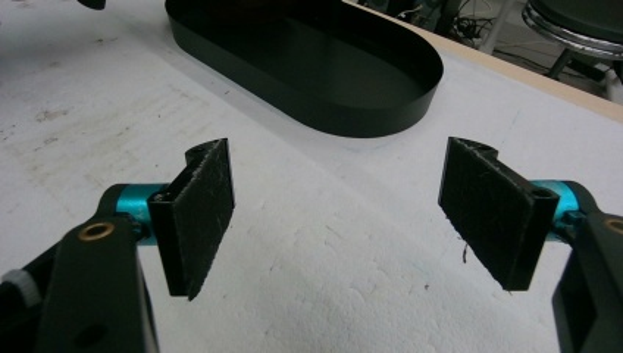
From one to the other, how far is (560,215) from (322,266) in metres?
0.123

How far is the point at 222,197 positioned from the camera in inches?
4.01

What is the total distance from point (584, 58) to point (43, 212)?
7.207 ft

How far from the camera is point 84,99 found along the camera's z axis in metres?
0.260

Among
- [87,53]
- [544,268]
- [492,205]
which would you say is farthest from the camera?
[87,53]

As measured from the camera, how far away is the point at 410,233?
19.8cm

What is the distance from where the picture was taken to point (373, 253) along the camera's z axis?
0.616 ft

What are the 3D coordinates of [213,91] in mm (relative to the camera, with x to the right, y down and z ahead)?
(-84, -73, 277)

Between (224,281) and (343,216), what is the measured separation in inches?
3.16

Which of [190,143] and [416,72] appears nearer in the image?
[190,143]

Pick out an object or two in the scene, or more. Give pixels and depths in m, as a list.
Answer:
- tray [309,96]: 0.235 m

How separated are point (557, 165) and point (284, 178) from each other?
21.3 centimetres

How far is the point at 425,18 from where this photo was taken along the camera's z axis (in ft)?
4.960

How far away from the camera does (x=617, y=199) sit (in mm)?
229

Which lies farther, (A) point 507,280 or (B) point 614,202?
(B) point 614,202

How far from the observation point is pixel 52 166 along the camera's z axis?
0.213 metres

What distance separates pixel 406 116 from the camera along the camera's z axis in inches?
9.72

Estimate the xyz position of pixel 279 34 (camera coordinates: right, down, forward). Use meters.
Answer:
(-0.034, -0.155, 0.350)
